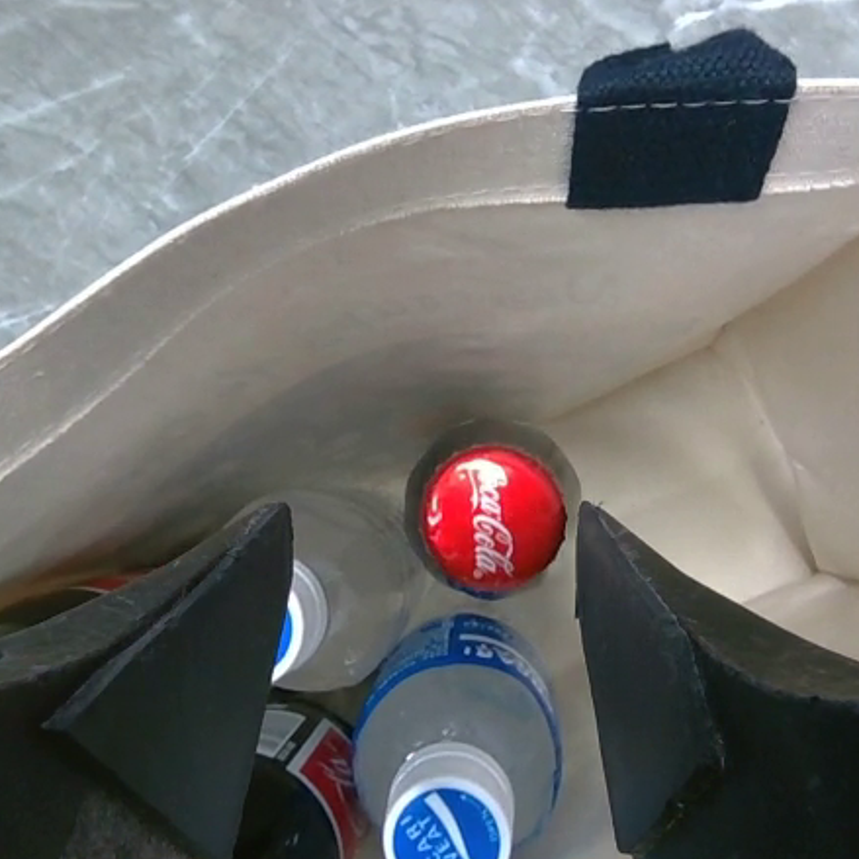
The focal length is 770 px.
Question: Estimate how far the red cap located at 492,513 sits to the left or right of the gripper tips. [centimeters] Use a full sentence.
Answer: For the fingers to line up with the red cap located at 492,513, the hand should shift 1.2 cm to the right.

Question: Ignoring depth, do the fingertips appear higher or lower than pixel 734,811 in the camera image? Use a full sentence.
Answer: In the camera image, the fingertips appear higher than pixel 734,811.

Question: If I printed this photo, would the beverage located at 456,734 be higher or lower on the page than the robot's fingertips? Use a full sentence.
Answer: In the photo, the beverage located at 456,734 appears lower than the robot's fingertips.

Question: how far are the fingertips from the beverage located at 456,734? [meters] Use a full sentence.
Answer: The separation between the fingertips and the beverage located at 456,734 measures 0.086 m.

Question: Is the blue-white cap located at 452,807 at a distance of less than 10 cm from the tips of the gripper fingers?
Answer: Yep

